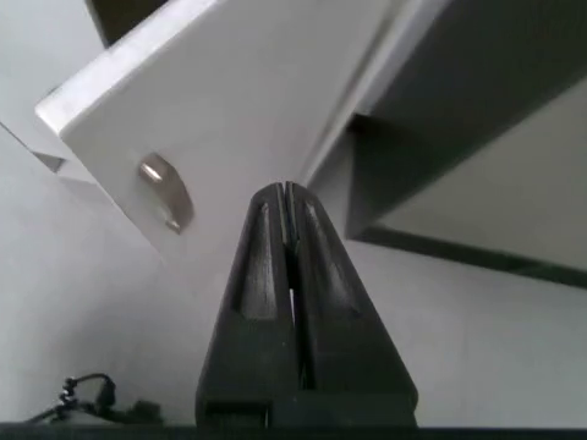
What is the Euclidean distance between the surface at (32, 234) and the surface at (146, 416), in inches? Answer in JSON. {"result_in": 18.0}
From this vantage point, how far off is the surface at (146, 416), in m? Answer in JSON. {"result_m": 0.802}
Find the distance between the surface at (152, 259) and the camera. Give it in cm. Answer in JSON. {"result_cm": 85.7}
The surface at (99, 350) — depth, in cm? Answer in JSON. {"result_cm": 81.2}
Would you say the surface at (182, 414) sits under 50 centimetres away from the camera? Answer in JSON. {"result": false}
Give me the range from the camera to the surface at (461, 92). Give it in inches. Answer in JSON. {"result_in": 22.2}
